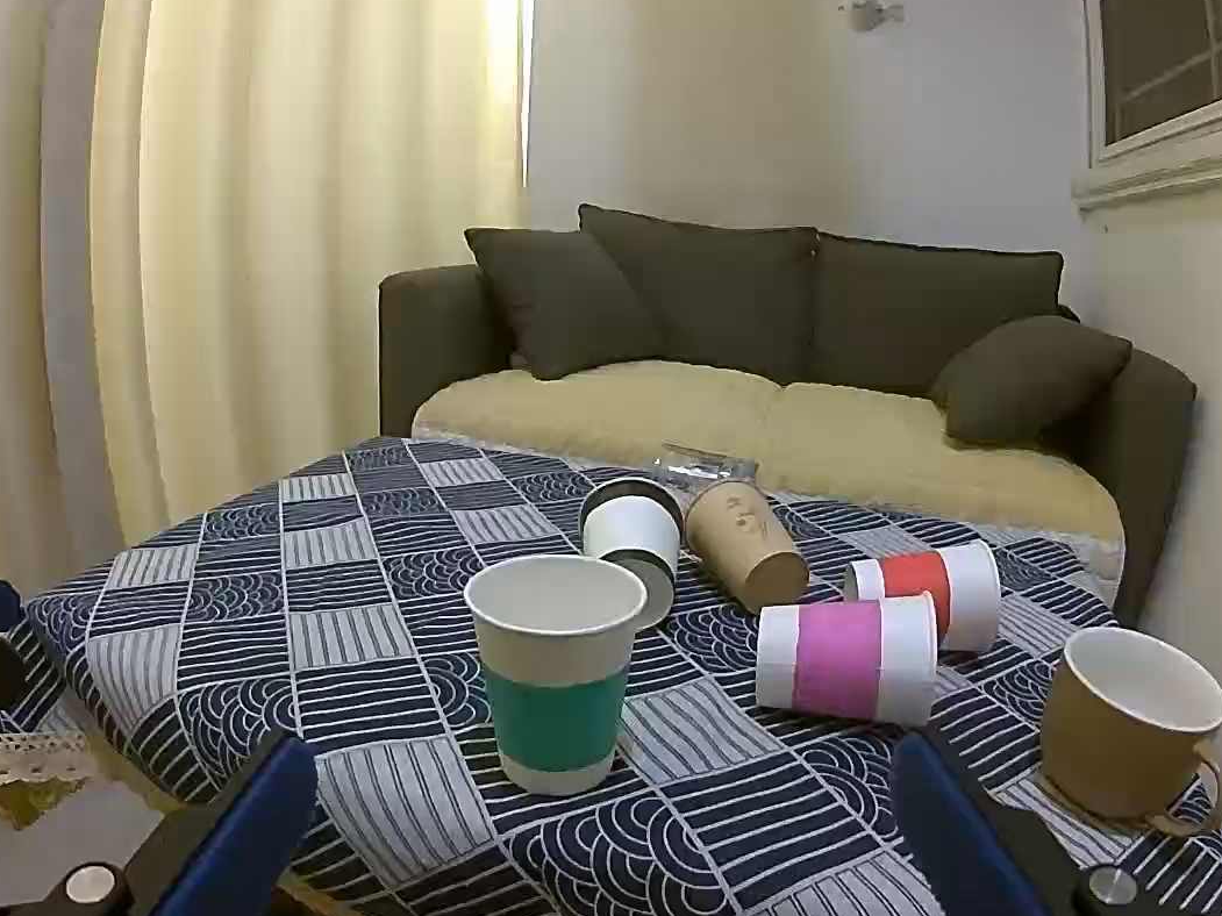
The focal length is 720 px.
Hauling the teal-banded cup over to the brown mug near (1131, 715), which side of the teal-banded cup is the trailing side, right or left? Answer: left
If the brown mug stays put and the teal-banded cup is nudged so they separate, which way is the teal-banded cup nudged, right or left, as the camera sees it? Answer: left
